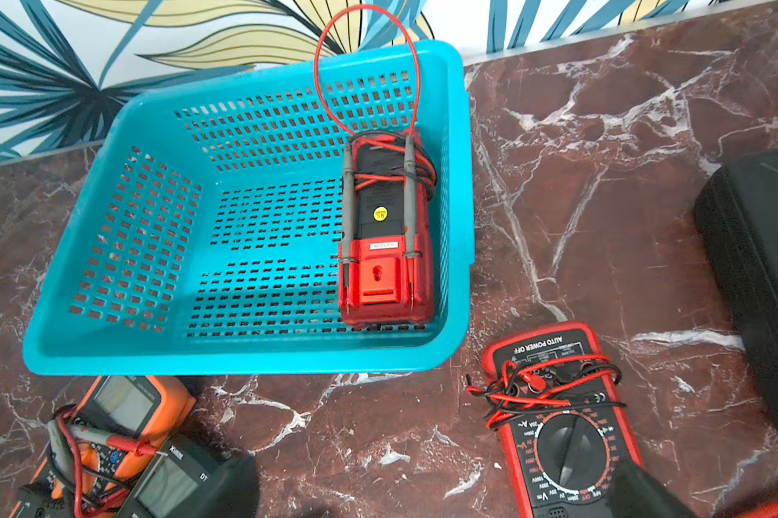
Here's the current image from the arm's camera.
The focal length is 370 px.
Operator: What is the forward (approach-axis) distance from the jaw tips to the orange multimeter @ (138, 407)? Measure in cm.
Robot: 16.9
Operator: Compute the distance from the fingertips to the teal basket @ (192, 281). Measure in cm.
Robot: 40.4
Operator: How far left/right must the TCP travel to sit in line with the orange multimeter @ (138, 407)? Measure in cm. Count right as positive.
Robot: -25.4
Operator: Gripper needs to go left or right to reach the red multimeter @ (567, 443)?
Robot: right
Operator: How deep is the red multimeter @ (567, 443) relative to the fingertips, in the gripper's pointing direction? Measure in cm.
Robot: 11.3
